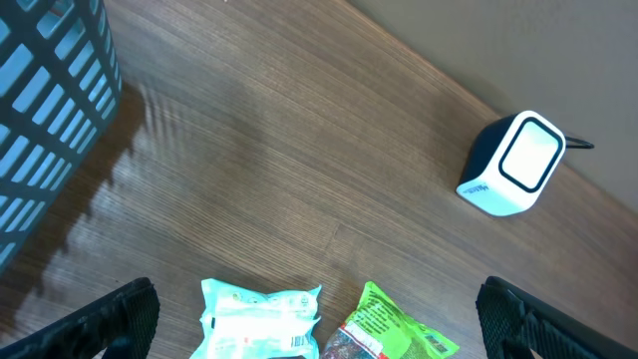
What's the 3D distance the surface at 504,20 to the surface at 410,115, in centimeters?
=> About 15.5 cm, straight-line.
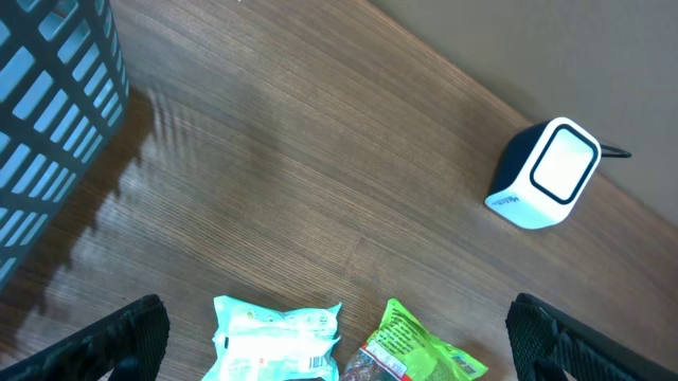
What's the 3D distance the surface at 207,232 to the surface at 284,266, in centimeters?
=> About 8.5 cm, straight-line.
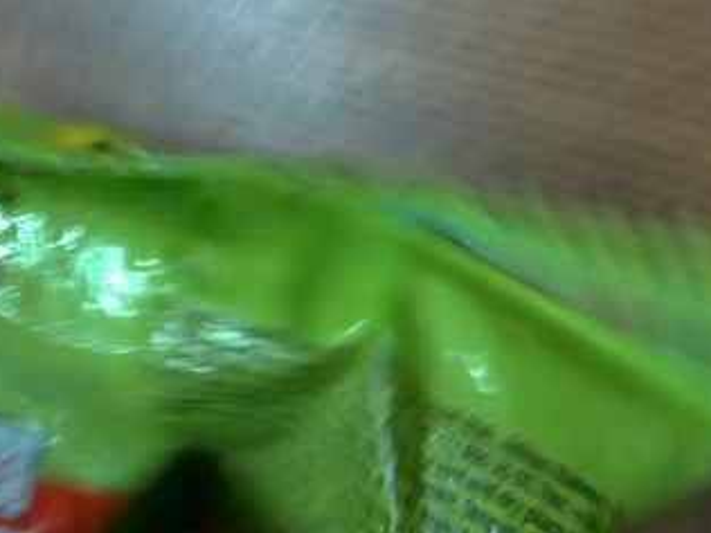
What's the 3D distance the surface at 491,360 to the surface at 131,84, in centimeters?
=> About 7.1 cm, straight-line.
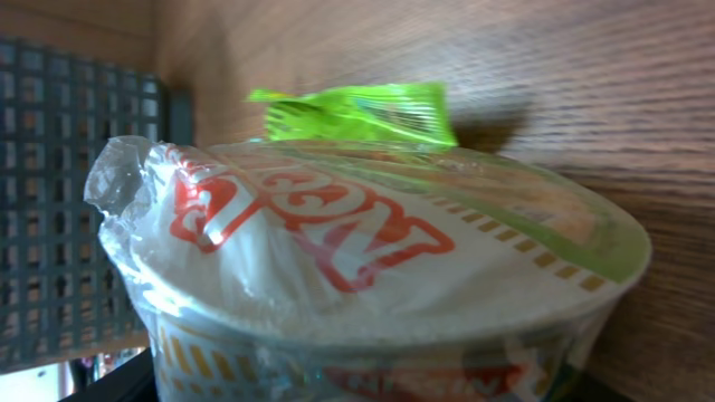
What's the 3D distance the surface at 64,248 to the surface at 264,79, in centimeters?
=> About 31.4 cm, straight-line.
